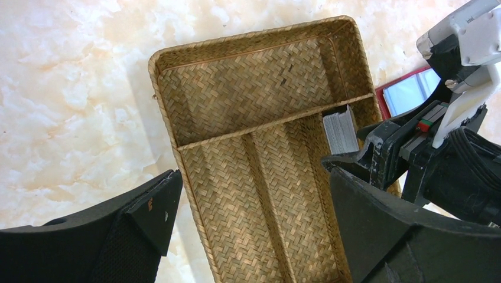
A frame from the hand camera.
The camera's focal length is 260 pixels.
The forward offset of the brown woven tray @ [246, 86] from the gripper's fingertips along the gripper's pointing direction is 19.2 centimeters.
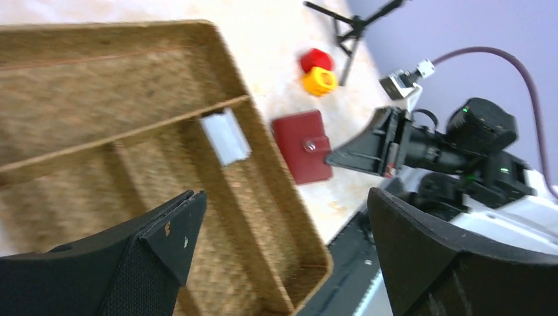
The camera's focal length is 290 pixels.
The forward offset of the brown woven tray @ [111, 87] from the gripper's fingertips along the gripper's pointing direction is 17.3 centimeters.
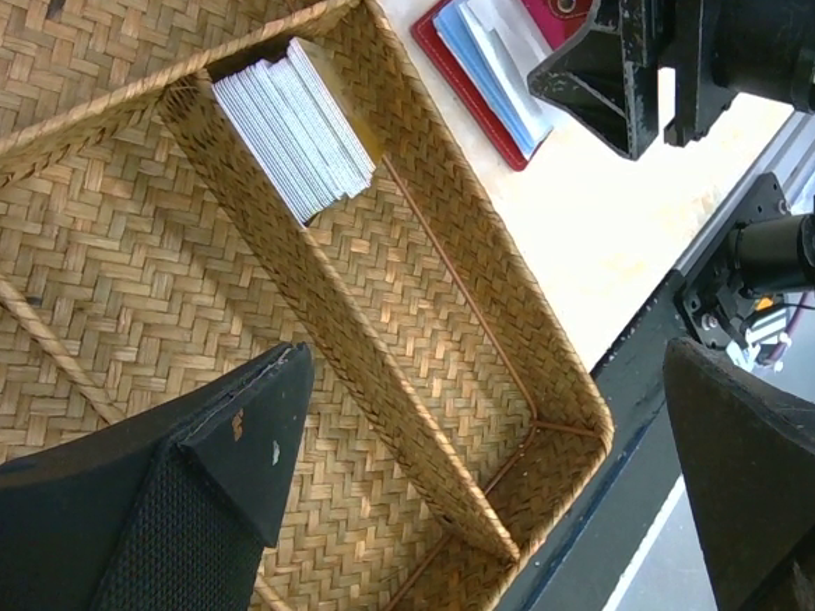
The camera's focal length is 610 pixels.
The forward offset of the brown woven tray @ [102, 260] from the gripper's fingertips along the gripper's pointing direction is 7.3 centimeters.
